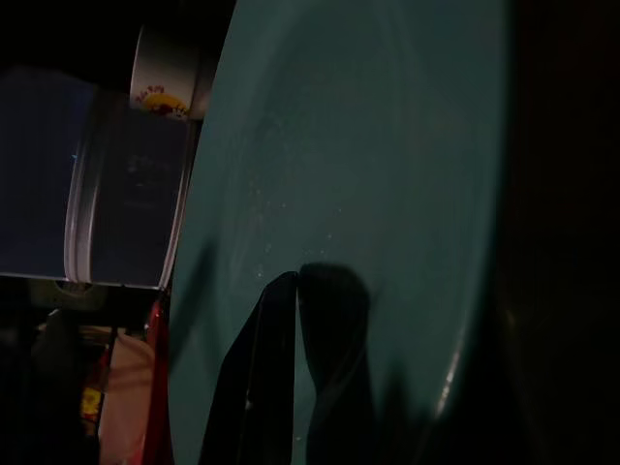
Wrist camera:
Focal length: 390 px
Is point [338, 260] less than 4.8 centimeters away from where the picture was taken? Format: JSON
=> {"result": false}
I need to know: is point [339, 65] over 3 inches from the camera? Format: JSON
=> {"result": true}
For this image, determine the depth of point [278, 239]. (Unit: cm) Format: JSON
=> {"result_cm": 14.5}
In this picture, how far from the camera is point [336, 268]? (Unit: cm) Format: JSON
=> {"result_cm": 10.2}
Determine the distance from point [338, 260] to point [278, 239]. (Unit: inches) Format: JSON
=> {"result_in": 1.8}
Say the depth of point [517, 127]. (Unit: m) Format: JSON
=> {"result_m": 0.075}
